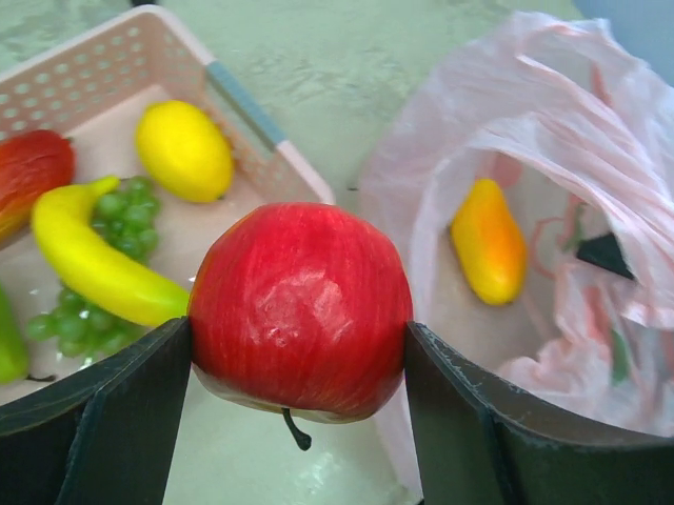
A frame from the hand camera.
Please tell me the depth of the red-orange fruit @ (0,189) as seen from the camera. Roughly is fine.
30 cm, roughly.
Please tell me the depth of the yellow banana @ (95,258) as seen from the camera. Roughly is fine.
27 cm, roughly.
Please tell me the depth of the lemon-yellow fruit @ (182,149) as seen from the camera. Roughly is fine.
33 cm, roughly.
